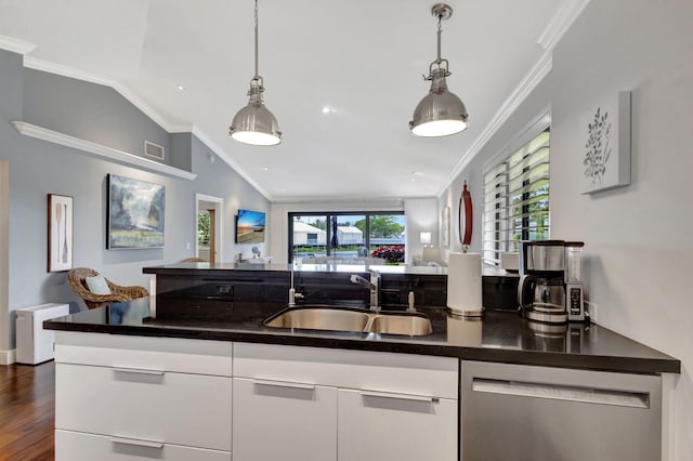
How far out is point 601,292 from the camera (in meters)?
1.36

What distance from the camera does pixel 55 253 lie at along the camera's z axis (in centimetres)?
350

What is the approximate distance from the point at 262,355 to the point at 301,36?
2.51 meters

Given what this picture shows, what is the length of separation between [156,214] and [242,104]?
214 cm

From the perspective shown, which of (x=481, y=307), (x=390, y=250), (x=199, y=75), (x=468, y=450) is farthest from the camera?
(x=390, y=250)

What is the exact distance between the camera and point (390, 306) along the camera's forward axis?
5.63 ft

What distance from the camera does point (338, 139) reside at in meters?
5.17

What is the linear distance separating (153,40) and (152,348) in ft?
11.0

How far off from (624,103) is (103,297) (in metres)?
4.51

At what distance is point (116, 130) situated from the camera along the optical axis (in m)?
4.47

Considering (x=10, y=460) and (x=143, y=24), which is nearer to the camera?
(x=10, y=460)

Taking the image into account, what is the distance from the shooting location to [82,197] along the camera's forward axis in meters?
3.85

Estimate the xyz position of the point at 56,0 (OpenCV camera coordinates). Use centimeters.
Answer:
(-237, -189, 266)

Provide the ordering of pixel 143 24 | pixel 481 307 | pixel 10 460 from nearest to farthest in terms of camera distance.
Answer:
pixel 481 307 → pixel 10 460 → pixel 143 24

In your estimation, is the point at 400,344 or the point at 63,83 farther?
the point at 63,83

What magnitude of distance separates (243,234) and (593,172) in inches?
275

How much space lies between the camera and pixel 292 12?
235 cm

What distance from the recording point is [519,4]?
180cm

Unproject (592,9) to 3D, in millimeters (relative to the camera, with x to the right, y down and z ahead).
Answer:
(1070, -962, 1412)

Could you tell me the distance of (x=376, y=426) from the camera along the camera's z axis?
3.68ft

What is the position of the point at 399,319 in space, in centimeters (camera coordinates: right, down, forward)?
(25, 43, 158)

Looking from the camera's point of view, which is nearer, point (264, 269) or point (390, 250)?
point (264, 269)

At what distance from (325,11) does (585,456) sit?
2730mm
